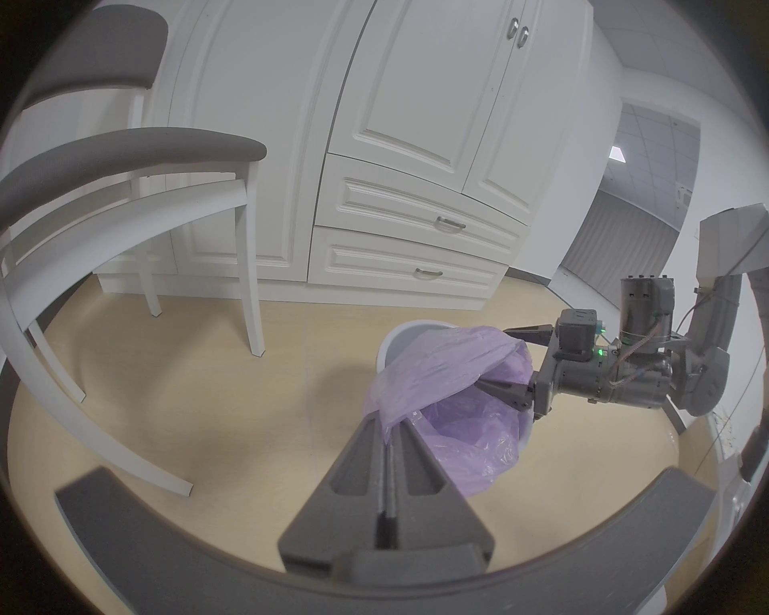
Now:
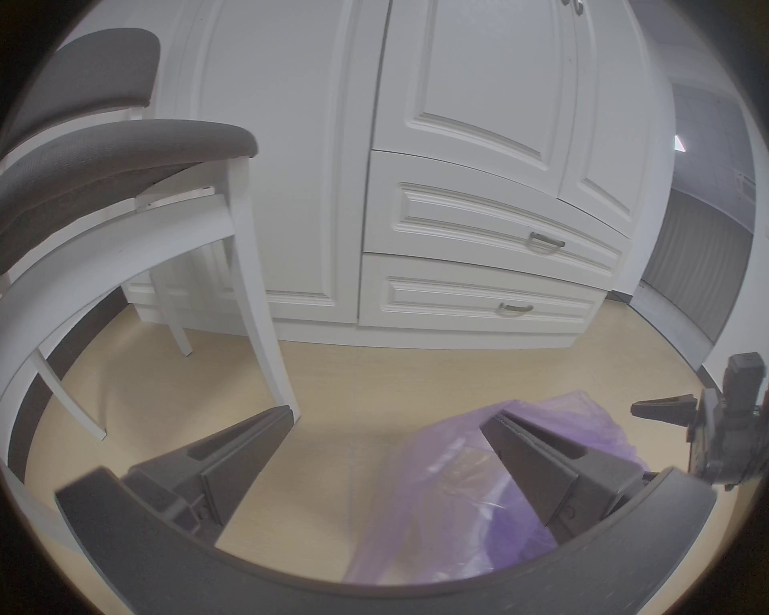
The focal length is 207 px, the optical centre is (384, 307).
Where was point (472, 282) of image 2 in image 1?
[394, 251]
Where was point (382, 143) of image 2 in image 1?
[334, 148]
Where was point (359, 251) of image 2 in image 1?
[311, 224]
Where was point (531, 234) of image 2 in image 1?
[438, 218]
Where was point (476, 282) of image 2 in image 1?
[397, 252]
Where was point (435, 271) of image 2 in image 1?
[367, 241]
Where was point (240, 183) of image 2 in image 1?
[254, 174]
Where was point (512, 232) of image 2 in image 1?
[424, 216]
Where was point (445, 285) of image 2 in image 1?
[374, 253]
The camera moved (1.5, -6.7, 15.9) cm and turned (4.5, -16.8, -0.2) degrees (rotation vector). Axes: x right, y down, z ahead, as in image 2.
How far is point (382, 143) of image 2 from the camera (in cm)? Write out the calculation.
Match in image 1: (334, 148)
Lens distortion: too large to triangulate
Depth: about 28.5 cm
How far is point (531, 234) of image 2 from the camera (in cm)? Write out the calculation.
Match in image 1: (438, 218)
Lens distortion: too large to triangulate
Depth: about 37.2 cm
